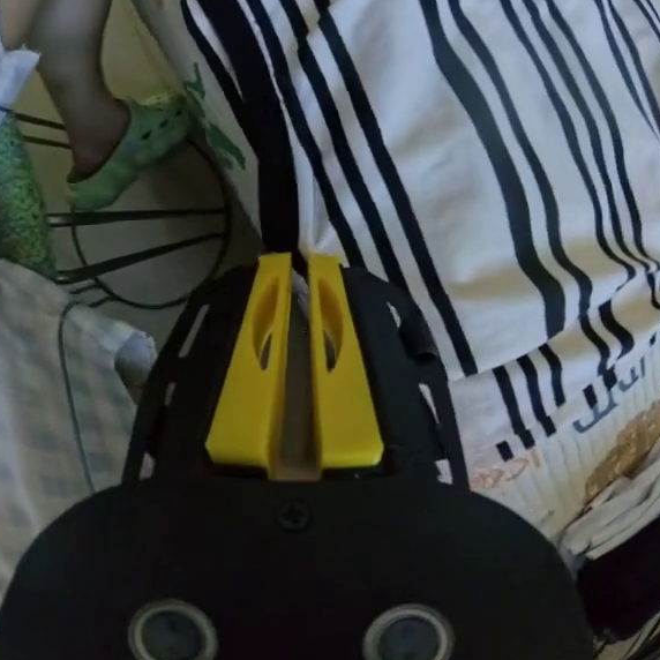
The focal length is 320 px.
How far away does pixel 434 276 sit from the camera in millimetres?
149

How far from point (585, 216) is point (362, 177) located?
0.126 metres

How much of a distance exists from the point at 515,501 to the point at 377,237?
20.1 cm

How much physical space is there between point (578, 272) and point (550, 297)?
0.079 ft

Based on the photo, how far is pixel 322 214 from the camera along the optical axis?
0.141 metres

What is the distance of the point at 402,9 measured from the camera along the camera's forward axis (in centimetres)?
10.4

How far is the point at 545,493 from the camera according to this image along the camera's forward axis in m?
0.192

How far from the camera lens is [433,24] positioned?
0.107 meters

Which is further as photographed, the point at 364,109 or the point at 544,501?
the point at 544,501

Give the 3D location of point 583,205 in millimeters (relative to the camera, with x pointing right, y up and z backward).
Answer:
(139, 58, -137)

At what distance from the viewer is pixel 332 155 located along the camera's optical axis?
0.130 metres

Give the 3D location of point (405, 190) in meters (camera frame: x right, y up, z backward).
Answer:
(0.035, 0.061, -0.134)

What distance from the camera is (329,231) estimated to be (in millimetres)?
143

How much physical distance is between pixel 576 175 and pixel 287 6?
17.3 cm

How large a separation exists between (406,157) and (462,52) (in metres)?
0.065

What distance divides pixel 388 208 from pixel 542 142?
9.2 cm

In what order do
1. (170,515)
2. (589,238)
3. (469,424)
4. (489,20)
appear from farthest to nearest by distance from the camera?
(469,424) > (589,238) > (489,20) > (170,515)

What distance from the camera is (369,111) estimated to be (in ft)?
0.399

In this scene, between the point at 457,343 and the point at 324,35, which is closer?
the point at 324,35

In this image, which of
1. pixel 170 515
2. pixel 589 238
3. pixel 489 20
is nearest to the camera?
pixel 170 515

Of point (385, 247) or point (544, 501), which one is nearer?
point (385, 247)

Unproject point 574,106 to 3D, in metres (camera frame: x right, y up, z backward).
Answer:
(0.138, 0.111, -0.120)

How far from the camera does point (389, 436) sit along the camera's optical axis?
6.8cm
